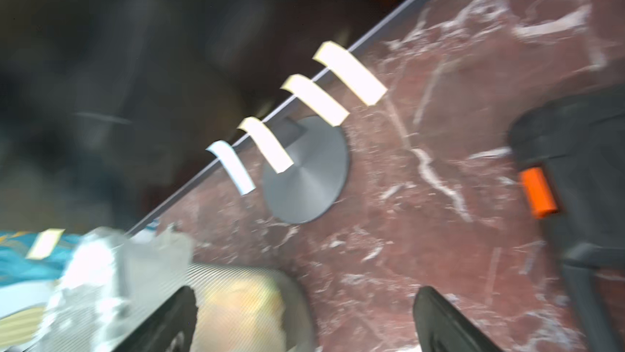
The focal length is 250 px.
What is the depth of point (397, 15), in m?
0.226
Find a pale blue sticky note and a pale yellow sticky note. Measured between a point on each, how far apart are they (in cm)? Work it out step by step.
Pale blue sticky note: at (221, 149), depth ≈ 31.5 cm
Pale yellow sticky note: at (47, 240), depth ≈ 38.1 cm
Gap in the image plane ≈ 32.2 cm
Depth gap = 38.1 - 31.5 = 6.6 cm
Straight-line distance = √(gap in the image plane² + depth gap²) = √(32.2² + 6.6²) = 32.9 cm
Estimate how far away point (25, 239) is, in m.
0.598
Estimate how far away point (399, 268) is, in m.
0.322
